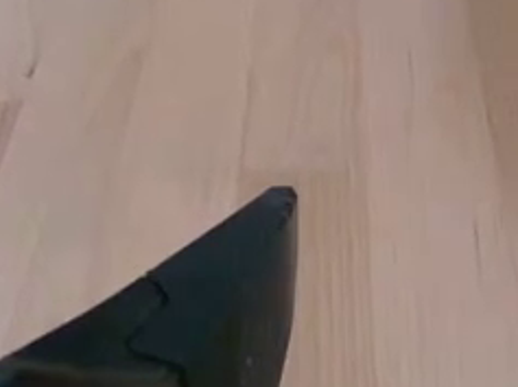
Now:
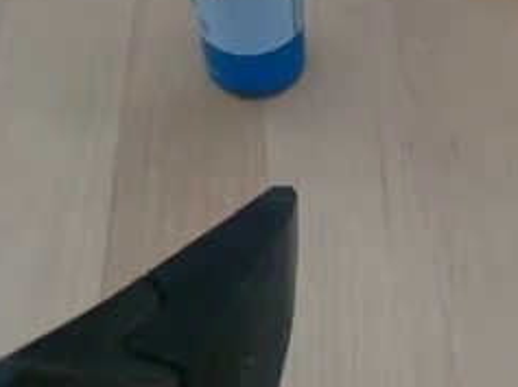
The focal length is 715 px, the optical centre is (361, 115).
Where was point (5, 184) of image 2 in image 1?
[144, 246]
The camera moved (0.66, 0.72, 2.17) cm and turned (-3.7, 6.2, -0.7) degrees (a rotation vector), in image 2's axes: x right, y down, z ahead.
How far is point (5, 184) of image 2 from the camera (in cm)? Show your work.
In image 1: (144, 246)
Lens distortion: small
Without the rotation = (144, 246) rotated by (3.7, -6.2, 0.7) degrees = (58, 200)
Disparity in x = 58 - 5 = 53 px
Pixels from centre = 58 - 361 = -303 px
Depth = (focal length * move right - pixels from centre * move ahead) / disparity = (715 * 0.66 - (-303) * 2.17) / 53 = (471.9 - (-657.51)) / 53 = 1129.41 / 53 = 21.3 cm
